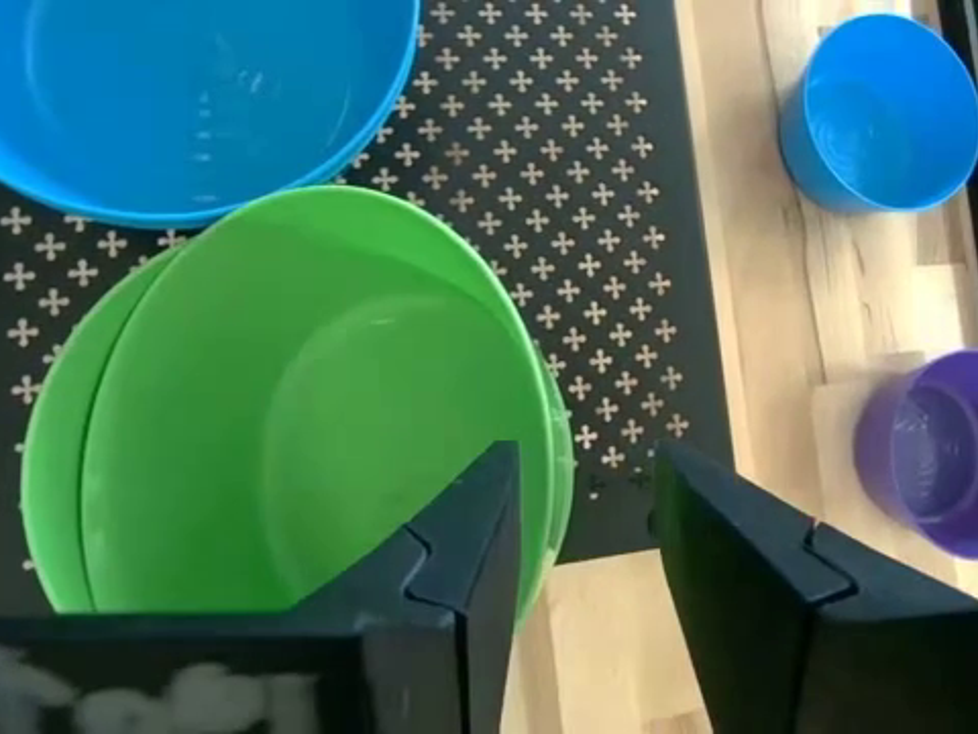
do the fingertips overshoot the blue bowl seen at [879, 133] when the gripper goes 0.5 m forward? Write 1 for yes and 0 for no.
=> 1
Looking at this image, would you say the lime green mini bowl seen at [322, 370] sits more than 0.068 m from the gripper's fingertips in a direct line? Write 1 for yes and 0 for no.
=> 1
Horizontal direction for moving the lime green mini bowl seen at [322, 370] to the blue bowl seen at [879, 133]? (left/right)
=> Right
For the lime green mini bowl seen at [322, 370] to reach the blue bowl seen at [879, 133], which vertical direction in the image does it need to move?
=> Up
